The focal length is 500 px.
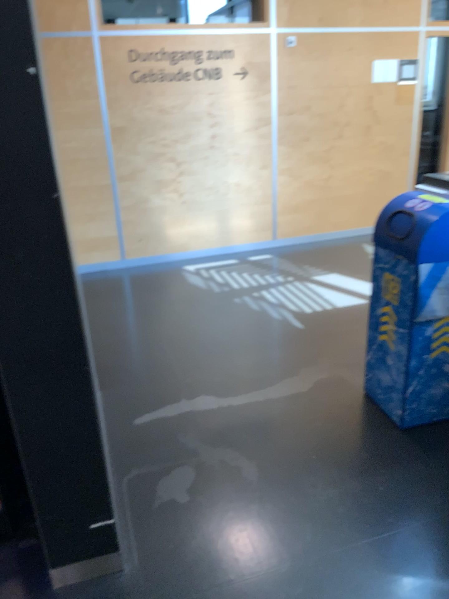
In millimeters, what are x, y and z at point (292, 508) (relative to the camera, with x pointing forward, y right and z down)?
(2033, 278, 866)

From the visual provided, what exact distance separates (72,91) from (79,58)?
28 centimetres

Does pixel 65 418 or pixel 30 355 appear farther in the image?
pixel 65 418

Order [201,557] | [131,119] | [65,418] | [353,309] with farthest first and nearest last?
[131,119], [353,309], [201,557], [65,418]

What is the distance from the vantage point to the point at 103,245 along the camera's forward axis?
496 centimetres

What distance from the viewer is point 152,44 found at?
442 centimetres

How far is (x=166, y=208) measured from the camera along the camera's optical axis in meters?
4.98

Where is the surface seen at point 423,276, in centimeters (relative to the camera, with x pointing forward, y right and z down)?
(219, 87, -7)

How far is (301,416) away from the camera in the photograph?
2.60 meters

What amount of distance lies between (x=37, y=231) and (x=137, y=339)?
2235 millimetres

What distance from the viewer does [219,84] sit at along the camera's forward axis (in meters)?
4.73

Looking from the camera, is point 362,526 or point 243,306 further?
point 243,306

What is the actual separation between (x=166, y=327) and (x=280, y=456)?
1.59 meters

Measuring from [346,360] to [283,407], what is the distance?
638 mm

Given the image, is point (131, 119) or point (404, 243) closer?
point (404, 243)

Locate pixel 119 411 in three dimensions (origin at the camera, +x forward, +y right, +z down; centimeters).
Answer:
(271, -56, 64)

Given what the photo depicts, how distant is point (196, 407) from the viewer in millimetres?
2727

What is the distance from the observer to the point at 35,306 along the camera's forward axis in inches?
55.2

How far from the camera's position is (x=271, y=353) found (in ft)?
10.6

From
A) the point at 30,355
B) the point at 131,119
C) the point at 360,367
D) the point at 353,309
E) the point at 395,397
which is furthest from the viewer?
the point at 131,119

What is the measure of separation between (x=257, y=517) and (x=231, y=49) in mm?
4103

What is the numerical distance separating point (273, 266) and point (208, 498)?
312 cm

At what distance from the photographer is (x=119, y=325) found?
12.3 ft
